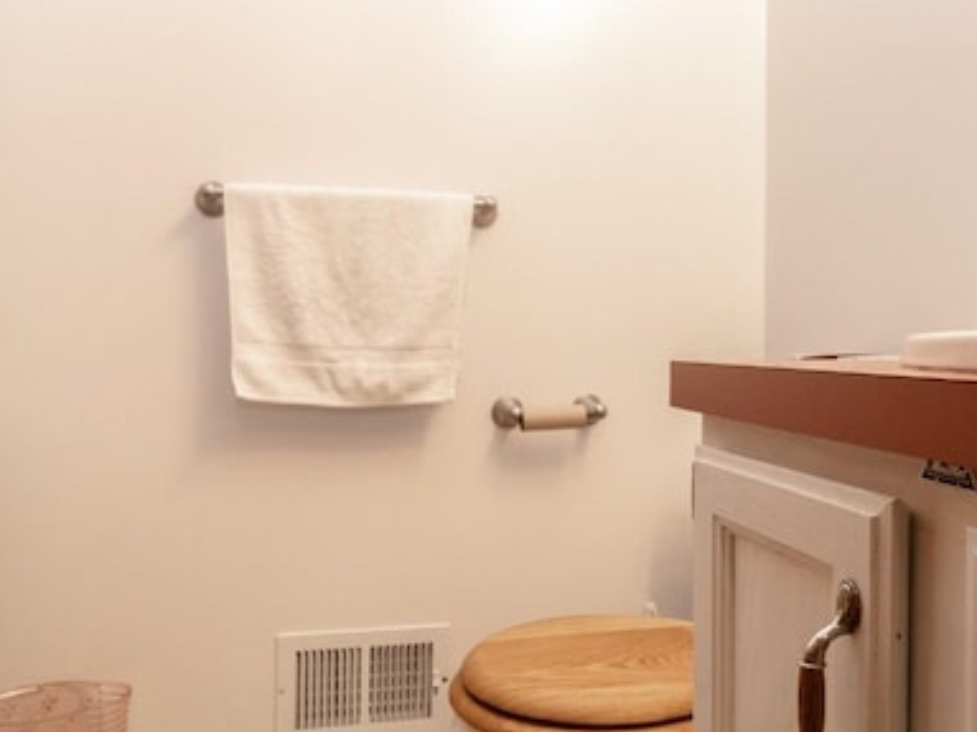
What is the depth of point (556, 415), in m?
1.619
